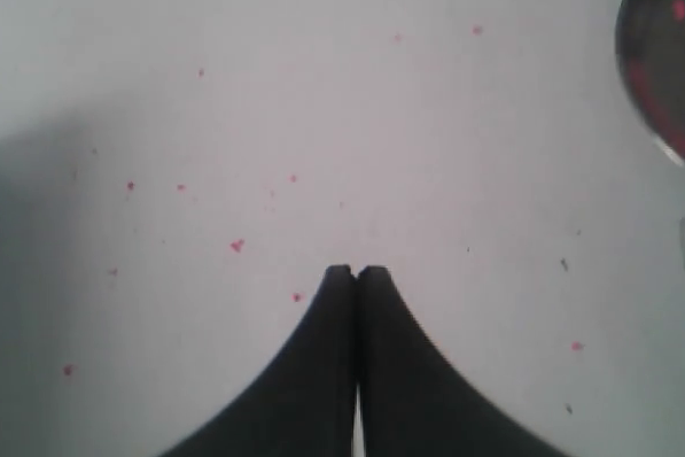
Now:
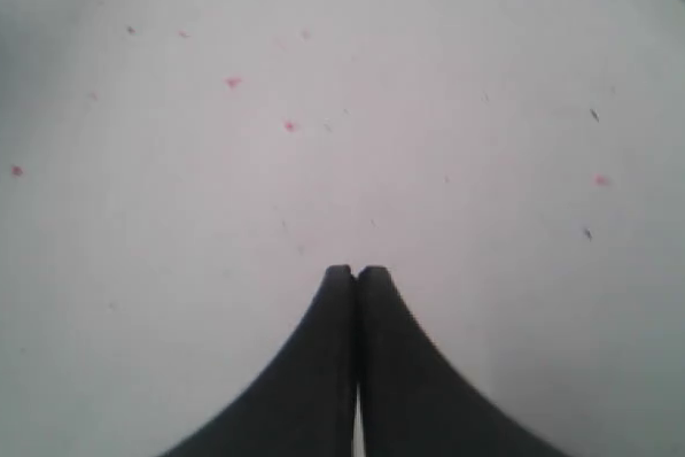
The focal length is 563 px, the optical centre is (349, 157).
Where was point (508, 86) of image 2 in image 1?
[483, 233]
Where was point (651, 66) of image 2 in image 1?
[611, 201]
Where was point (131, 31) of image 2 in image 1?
[130, 185]
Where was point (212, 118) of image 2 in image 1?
[220, 289]
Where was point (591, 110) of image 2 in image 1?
[559, 259]
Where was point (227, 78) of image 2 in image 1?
[227, 238]
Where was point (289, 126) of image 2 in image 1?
[291, 294]
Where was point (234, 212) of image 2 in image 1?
hidden
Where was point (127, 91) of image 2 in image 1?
[138, 260]
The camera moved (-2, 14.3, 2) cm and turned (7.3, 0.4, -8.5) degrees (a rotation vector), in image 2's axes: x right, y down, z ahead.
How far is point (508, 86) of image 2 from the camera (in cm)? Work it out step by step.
Same point in image 1: (483, 233)
Lens distortion: small
With the camera's turn undone = (483, 233) rotated by (-7.3, -0.4, 8.5) degrees = (464, 327)
Disparity in y = 327 − 86 = 241 px
Pixels from centre = 327 − 157 = 170 px
Depth = (focal length × move down − pixels from centre × move ahead) / disparity = (563 × 14.3 − 170 × 2) / 241 = (8050.9 − 340) / 241 = 7710.9 / 241 = 32.0 cm
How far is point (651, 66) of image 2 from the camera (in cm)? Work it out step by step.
Same point in image 1: (611, 201)
Lens distortion: small
With the camera's turn undone = (611, 201) rotated by (-7.3, -0.4, 8.5) degrees = (597, 313)
Disparity in y = 313 − 66 = 247 px
Pixels from centre = 313 − 157 = 156 px
Depth = (focal length × move down − pixels from centre × move ahead) / disparity = (563 × 14.3 − 156 × 2) / 247 = (8050.9 − 312) / 247 = 7738.9 / 247 = 31.3 cm
